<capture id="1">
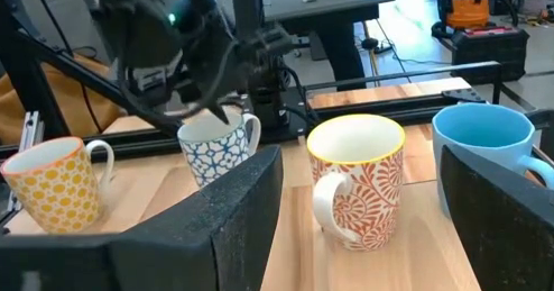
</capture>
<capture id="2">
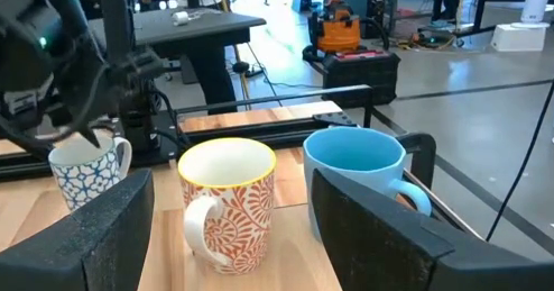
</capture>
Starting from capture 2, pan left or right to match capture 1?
Left.

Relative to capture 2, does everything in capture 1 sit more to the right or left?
Right.

